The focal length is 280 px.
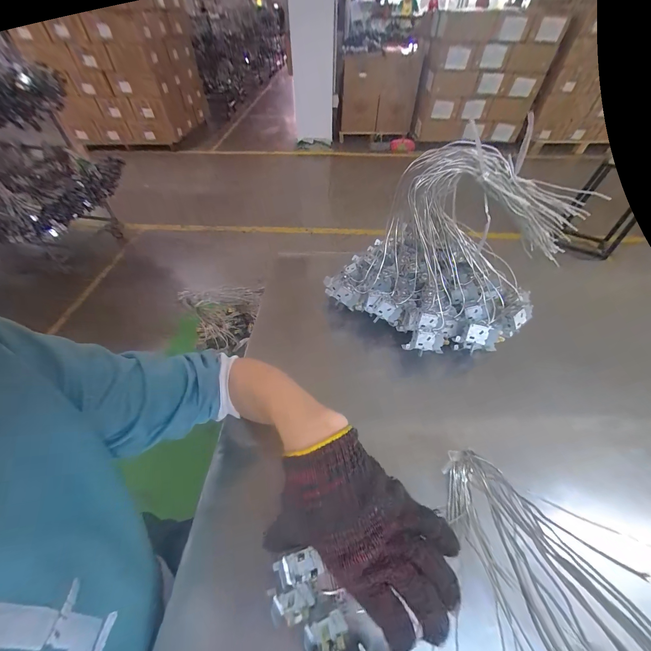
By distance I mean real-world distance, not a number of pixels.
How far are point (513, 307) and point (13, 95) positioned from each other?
182.8 centimetres

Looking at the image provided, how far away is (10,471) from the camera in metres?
0.176

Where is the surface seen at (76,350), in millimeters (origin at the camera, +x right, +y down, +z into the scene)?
(-215, 22, 239)

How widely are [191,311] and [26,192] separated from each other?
3.302ft

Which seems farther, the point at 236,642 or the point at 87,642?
the point at 236,642

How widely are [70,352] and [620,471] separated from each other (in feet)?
2.280

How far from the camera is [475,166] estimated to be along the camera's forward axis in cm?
37.8

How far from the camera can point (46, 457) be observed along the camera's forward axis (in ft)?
0.625

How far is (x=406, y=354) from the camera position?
1.799 feet

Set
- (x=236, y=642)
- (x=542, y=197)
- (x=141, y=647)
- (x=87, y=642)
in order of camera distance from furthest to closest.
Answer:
(x=542, y=197) > (x=236, y=642) > (x=141, y=647) > (x=87, y=642)

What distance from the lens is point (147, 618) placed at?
28.7 centimetres

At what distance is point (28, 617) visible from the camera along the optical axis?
174 millimetres

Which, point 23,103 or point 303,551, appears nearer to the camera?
point 303,551

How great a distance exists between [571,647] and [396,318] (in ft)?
1.350

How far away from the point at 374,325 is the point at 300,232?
69.72 inches

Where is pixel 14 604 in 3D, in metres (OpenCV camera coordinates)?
(-0.189, 0.170, 0.170)

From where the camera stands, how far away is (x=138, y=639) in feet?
0.907

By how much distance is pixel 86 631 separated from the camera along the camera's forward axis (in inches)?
8.61

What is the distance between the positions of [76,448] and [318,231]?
6.899ft

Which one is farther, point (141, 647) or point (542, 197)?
point (542, 197)

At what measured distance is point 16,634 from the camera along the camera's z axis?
0.544ft

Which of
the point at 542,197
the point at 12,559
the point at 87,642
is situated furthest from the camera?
the point at 542,197

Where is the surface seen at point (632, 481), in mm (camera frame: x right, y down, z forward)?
(439, 224, 398)
